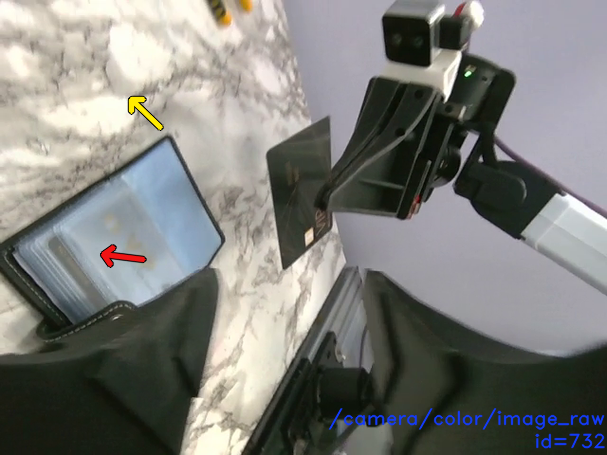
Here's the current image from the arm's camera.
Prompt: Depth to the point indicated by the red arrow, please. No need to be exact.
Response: roughly 20cm

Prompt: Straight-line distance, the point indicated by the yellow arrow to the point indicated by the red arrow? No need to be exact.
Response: roughly 12cm

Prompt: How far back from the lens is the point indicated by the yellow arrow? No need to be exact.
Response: roughly 27cm

